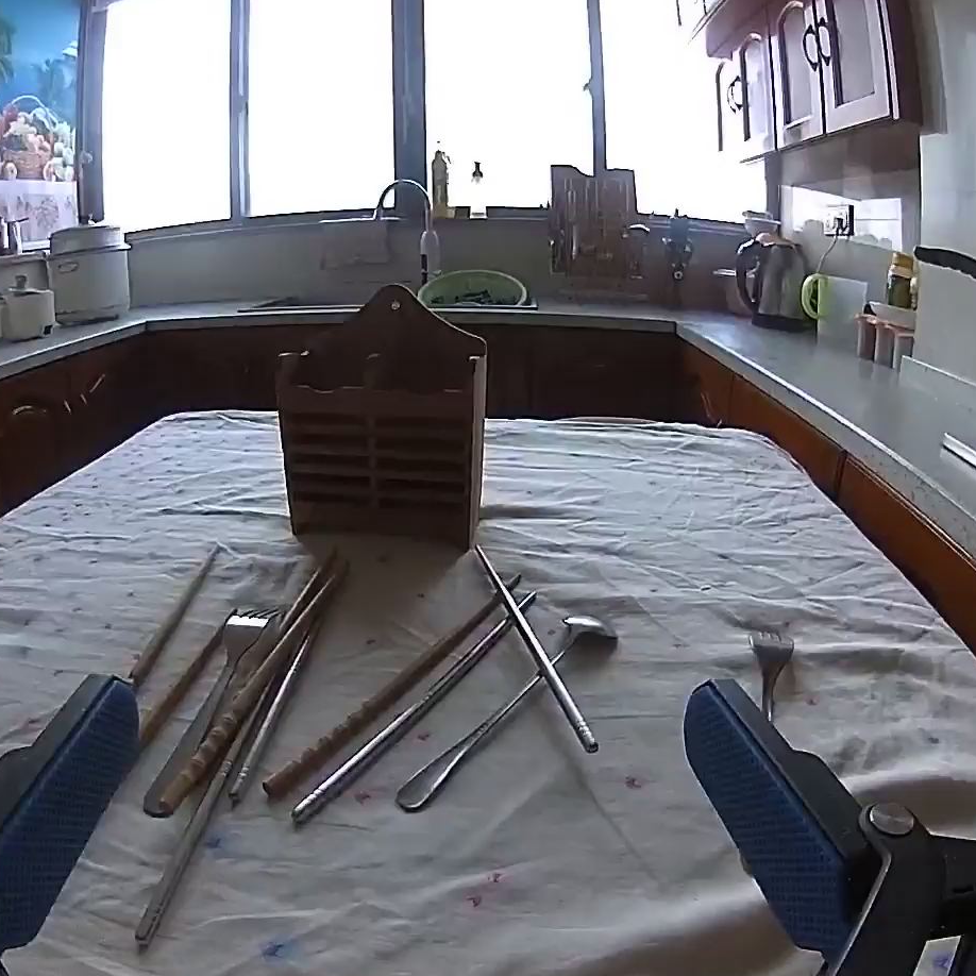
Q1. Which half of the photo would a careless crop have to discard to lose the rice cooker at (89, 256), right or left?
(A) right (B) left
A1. B

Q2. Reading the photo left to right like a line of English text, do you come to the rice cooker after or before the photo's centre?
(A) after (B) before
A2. B

